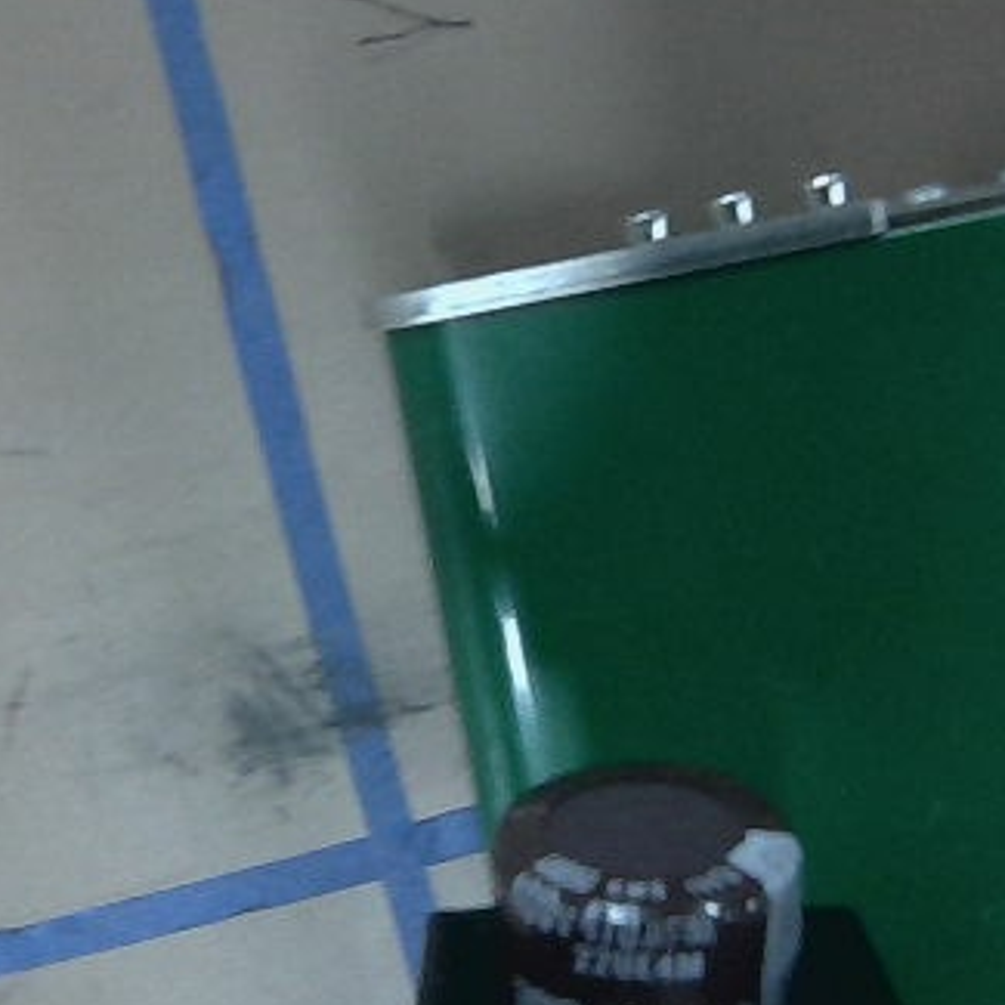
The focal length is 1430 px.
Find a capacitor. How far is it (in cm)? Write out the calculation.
Location: (647, 882)
Endpoints: (511, 994), (783, 994)
Apparent size = 783 - 511 = 272 px
Real size ≈ 2.6 cm
Depth = focal length × real size / apparent size = 1430 × 2.6 / 272 = 13.7 cm
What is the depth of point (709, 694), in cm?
23.5
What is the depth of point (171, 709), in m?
0.305
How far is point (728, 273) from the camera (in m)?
0.224
